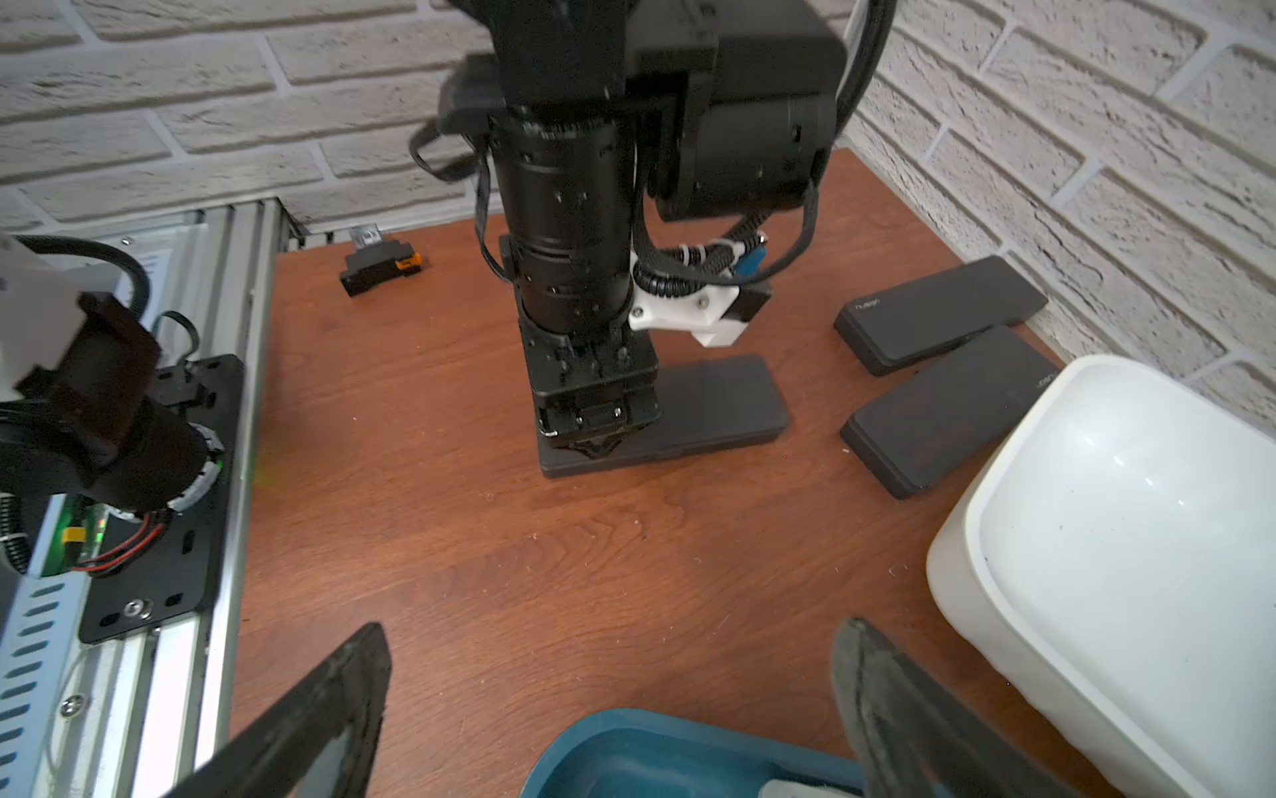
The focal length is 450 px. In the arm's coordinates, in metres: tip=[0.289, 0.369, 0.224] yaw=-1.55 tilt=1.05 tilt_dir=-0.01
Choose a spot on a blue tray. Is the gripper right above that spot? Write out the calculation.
Blue tray: at (631, 752)
Where the gripper would land: (597, 688)
Offset right in the image: about 0.019 m
Offset up in the image: about -0.029 m
Image right, in the arm's axes = (cos(yaw), sin(yaw)) = (cos(-1.55), sin(-1.55)) = (0.021, -1.000)
Image up, in the arm's axes = (-sin(yaw), cos(yaw)) = (1.000, 0.021)
Move = offset right * image right + offset up * image up = 0.019 * (0.021, -1.000) + (-0.029) * (1.000, 0.021) = (-0.029, -0.020) m
Goal = tip + move = (0.289, 0.369) + (-0.029, -0.020) = (0.260, 0.349) m
Distance to move = sqrt((-0.029)^2 + (-0.020)^2) = 0.035 m
Lined up (within 0.02 m)? 0.035 >= 0.02, so no
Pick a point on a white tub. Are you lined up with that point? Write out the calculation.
White tub: at (1100, 563)
Where the gripper would land: (597, 688)
Offset right in the image: about 0.356 m
Offset up in the image: about 0.073 m
Image right, in the arm's axes = (cos(yaw), sin(yaw)) = (cos(-1.55), sin(-1.55)) = (0.021, -1.000)
Image up, in the arm's axes = (-sin(yaw), cos(yaw)) = (1.000, 0.021)
Move = offset right * image right + offset up * image up = 0.356 * (0.021, -1.000) + 0.073 * (1.000, 0.021) = (0.080, -0.354) m
Goal = tip + move = (0.289, 0.369) + (0.080, -0.354) = (0.369, 0.015) m
Distance to move = sqrt(0.080^2 + (-0.354)^2) = 0.363 m
Lined up (within 0.02 m)? 0.363 >= 0.02, so no
